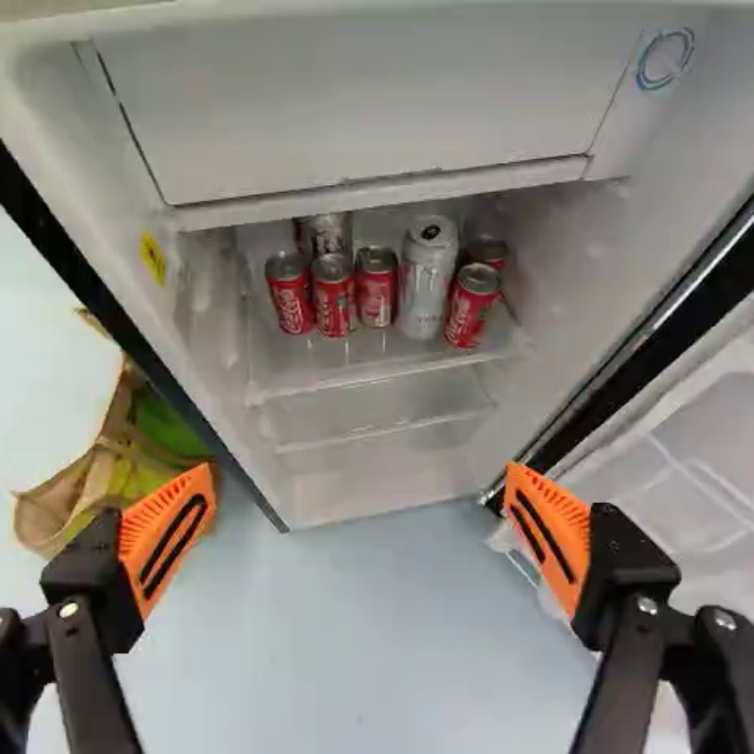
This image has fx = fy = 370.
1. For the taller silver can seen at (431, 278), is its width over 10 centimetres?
No
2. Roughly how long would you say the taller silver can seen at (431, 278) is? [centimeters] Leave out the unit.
15.8
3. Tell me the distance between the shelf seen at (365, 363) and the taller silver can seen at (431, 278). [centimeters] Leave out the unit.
13.3
